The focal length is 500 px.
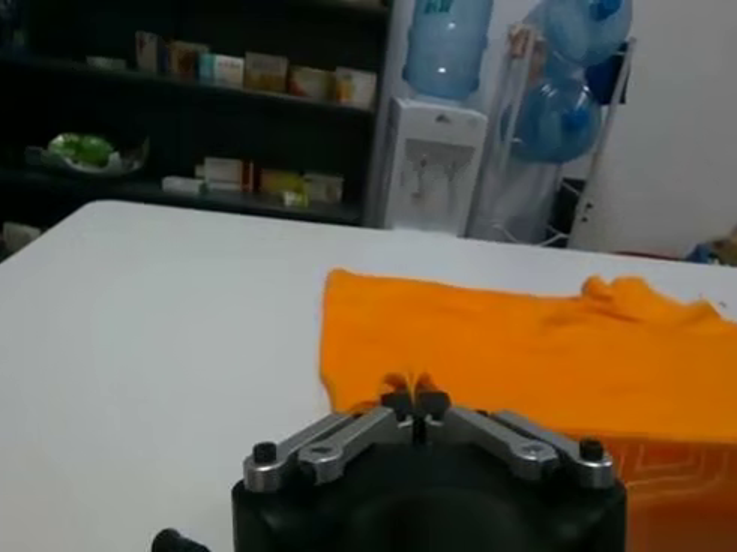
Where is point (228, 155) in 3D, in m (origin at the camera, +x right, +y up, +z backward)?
(-0.537, 0.465, -1.932)

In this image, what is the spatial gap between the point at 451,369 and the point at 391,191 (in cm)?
129.2

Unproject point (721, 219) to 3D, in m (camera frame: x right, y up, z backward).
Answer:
(1.590, 0.254, -2.166)

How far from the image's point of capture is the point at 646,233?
2173 mm

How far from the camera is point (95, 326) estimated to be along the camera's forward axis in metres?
0.42

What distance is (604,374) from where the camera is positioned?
0.45 m

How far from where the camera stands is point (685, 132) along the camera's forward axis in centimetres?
199.8

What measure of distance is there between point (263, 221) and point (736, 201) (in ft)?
7.55

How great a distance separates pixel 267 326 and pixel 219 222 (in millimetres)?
265

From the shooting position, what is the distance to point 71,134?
73.46 inches

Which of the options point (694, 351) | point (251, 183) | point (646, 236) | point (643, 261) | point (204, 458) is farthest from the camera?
point (646, 236)

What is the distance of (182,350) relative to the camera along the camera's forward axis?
0.41 meters

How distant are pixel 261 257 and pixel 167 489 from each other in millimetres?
335

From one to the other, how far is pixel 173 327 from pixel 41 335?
0.10 meters

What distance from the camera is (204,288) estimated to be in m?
0.50

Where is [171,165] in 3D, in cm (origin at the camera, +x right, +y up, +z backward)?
(-75.7, 42.4, -193.5)

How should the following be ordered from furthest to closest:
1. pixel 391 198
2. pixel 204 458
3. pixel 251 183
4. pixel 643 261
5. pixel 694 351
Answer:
1. pixel 251 183
2. pixel 391 198
3. pixel 643 261
4. pixel 694 351
5. pixel 204 458

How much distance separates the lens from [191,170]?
1945 mm

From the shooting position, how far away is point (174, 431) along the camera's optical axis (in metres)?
0.33

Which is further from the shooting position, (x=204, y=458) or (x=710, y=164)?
(x=710, y=164)

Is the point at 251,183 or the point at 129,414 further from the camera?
the point at 251,183

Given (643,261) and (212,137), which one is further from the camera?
(212,137)

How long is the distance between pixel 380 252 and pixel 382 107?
1.30 m
